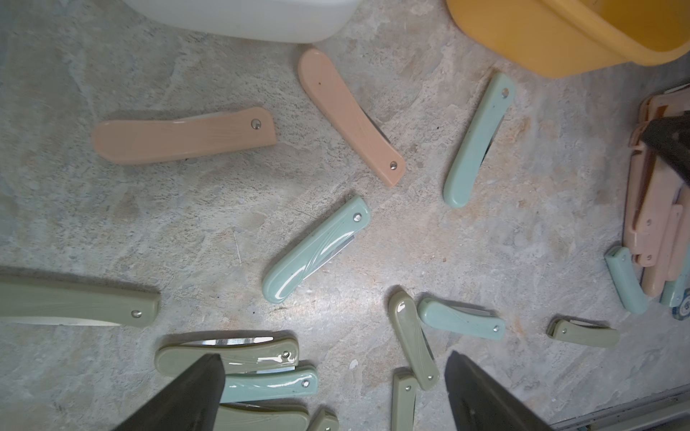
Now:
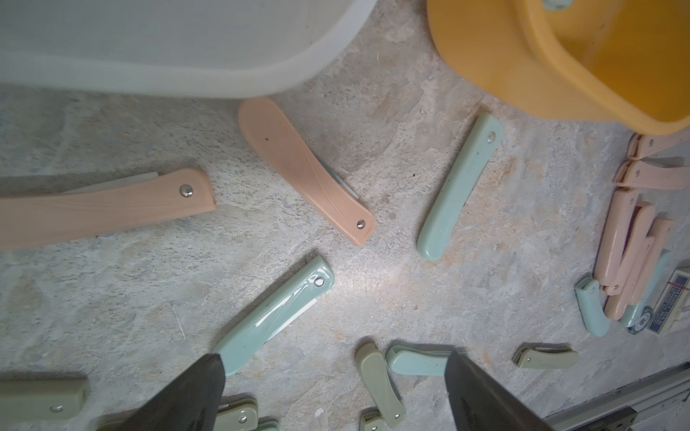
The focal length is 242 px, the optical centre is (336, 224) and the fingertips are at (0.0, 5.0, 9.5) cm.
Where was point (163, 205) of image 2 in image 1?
[238, 135]
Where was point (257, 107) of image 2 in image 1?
[313, 57]
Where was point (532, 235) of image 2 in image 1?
[553, 195]
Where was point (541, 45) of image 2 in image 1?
out of view
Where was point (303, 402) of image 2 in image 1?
[339, 350]
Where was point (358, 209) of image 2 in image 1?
[391, 152]
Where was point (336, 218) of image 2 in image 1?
[373, 158]
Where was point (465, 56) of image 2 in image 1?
[477, 16]
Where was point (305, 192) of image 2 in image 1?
[348, 132]
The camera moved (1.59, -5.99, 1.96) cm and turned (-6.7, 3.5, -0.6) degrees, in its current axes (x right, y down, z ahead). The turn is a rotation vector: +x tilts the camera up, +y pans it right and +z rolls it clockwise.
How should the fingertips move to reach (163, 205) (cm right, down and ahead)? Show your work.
In image 1: (238, 135)
Lens distortion: small
Without the rotation = (238, 135) rotated by (6.7, -3.5, 0.6) degrees = (216, 97)
Parallax in y = 97 - 205 = -108 px
Pixels from centre = 97 - 224 = -127 px
Depth = (focal length * move down - pixels from centre * move ahead) / parallax = (242 * (-5.99) - (-127) * 1.96) / (-108) = (-1449.58 - (-248.92)) / (-108) = -1200.66 / (-108) = 11.1 cm
Right of the camera = (x - centre x) * depth / focal length = (163 - 336) * 11.1 / 242 = -7.9 cm
Down from the camera = (y - centre y) * depth / focal length = (205 - 224) * 11.1 / 242 = -0.9 cm
From the fingertips = (right, down, depth) - fingertips = (-7.9, -0.9, 11.1) - (0.0, 5.0, 9.5) = (-7.9, -5.9, 1.6) cm
Between the fingers? no
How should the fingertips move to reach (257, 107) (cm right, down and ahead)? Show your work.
In image 1: (313, 57)
Lens distortion: small
Without the rotation = (313, 57) rotated by (6.7, -3.5, 0.6) degrees = (297, 9)
Parallax in y = 9 - 107 = -98 px
Pixels from centre = 9 - 224 = -215 px
Depth = (focal length * move down - pixels from centre * move ahead) / parallax = (242 * (-5.99) - (-215) * 1.96) / (-98) = (-1449.58 - (-421.4)) / (-98) = -1028.18 / (-98) = 10.5 cm
Right of the camera ≈ -3.5 cm
Down from the camera ≈ -4.8 cm
From the fingertips = (right, down, depth) - fingertips = (-3.5, -4.8, 10.5) - (0.0, 5.0, 9.5) = (-3.5, -9.8, 1.0) cm
Between the fingers? no
